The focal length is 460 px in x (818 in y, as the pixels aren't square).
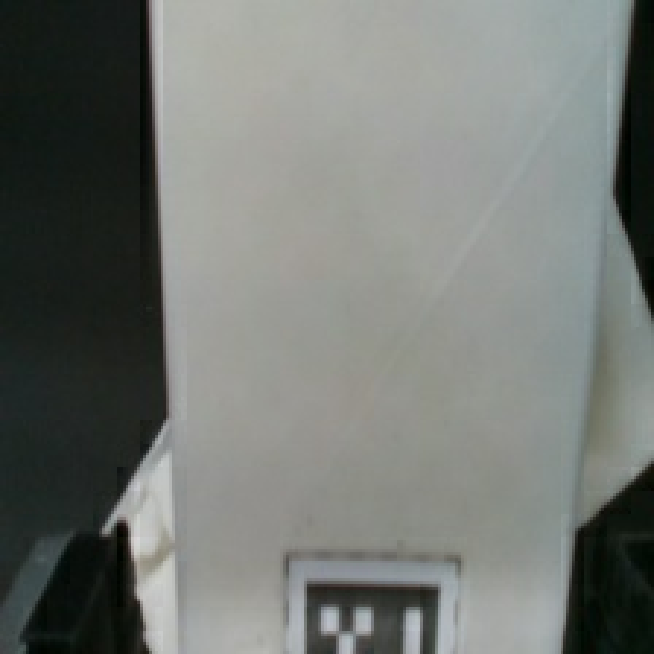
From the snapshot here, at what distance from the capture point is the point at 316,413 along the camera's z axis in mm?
56

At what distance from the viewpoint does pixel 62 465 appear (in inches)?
9.43

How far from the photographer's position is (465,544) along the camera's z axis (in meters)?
0.057

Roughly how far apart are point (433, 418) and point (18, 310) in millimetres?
243

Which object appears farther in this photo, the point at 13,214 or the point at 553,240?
the point at 13,214

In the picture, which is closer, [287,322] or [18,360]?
[287,322]

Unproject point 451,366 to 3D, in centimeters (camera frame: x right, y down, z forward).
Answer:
(1.4, 0.3, 5.5)

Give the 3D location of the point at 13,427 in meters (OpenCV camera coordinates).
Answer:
(-0.167, 0.031, 0.241)

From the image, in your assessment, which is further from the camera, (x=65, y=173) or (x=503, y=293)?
(x=65, y=173)

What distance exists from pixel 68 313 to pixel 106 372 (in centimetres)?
2.4

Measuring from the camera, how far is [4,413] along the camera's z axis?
0.241 meters

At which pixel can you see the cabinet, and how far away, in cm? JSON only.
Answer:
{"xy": [381, 293], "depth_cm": 5.4}

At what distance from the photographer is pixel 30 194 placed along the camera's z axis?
0.217 metres

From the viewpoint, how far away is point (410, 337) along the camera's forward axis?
2.14 inches

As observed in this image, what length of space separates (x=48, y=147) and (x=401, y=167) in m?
0.213

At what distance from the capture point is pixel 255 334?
55 millimetres

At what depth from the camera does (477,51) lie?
50 millimetres
